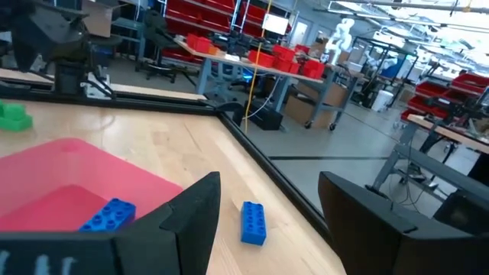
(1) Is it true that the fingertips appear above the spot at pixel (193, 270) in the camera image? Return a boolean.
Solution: True.
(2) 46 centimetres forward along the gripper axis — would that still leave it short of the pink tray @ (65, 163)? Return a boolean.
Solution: False
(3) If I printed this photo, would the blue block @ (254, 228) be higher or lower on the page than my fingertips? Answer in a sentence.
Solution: In the photo, the blue block @ (254, 228) appears lower than the fingertips.
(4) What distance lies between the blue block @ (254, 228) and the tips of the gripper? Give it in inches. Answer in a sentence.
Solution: The straight-line distance between the gripper tips and the blue block @ (254, 228) is 9.9 inches.
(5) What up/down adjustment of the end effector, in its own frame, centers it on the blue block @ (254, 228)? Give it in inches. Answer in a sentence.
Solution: The up/down offset of the blue block @ (254, 228) from the tool axis, in the end effector's frame, is 7.0 inches down.
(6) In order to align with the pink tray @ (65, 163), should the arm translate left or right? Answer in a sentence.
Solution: To line up with the pink tray @ (65, 163), the gripper must shift left.
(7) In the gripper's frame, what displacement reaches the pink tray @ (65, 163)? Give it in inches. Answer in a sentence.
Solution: The TCP reaches the pink tray @ (65, 163) after a tool-frame translation of 9.7 inches left, 3.4 inches down and 7.6 inches forward.
